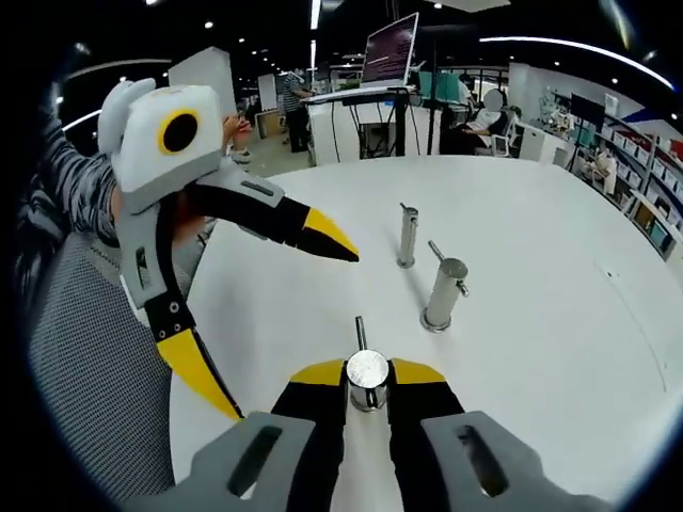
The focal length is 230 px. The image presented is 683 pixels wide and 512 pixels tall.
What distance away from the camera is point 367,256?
245mm

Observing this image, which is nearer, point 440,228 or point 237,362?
point 237,362

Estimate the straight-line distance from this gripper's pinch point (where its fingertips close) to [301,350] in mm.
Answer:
64

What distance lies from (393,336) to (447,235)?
0.16 m

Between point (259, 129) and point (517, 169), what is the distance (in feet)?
16.26

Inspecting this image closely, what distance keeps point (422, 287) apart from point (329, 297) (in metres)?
0.09

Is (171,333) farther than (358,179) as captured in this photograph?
No

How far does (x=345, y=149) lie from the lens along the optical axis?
1829mm

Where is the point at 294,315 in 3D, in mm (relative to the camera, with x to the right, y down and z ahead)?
(-55, 48, 194)

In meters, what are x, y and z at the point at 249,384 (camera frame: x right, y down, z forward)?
(-0.083, 0.097, 0.144)

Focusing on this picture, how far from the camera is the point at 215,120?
0.303 ft

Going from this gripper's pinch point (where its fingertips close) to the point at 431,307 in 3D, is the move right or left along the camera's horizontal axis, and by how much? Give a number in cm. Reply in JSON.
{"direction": "right", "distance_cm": 5.5}

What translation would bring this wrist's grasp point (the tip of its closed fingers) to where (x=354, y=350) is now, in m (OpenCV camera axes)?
(-0.004, 0.007, 0.041)

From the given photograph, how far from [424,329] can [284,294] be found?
13.3 cm

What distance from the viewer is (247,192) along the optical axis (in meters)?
0.14

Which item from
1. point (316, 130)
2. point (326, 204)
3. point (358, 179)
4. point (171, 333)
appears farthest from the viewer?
point (316, 130)

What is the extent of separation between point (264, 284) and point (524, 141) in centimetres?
357.9

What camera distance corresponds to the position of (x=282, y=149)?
330.9 centimetres

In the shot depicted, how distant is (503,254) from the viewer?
9.25 inches

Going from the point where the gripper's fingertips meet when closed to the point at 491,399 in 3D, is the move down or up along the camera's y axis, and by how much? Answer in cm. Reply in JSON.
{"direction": "down", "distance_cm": 4.1}

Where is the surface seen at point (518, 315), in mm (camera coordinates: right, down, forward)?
(156, 52, 172)

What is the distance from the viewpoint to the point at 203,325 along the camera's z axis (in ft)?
0.60

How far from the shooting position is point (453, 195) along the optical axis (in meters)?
0.35

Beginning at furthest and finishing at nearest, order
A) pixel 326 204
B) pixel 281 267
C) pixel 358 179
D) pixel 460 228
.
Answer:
pixel 358 179
pixel 326 204
pixel 460 228
pixel 281 267

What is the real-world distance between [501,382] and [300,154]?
342.7 cm

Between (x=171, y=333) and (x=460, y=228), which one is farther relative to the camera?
(x=460, y=228)

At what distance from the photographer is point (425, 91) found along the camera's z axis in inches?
52.29
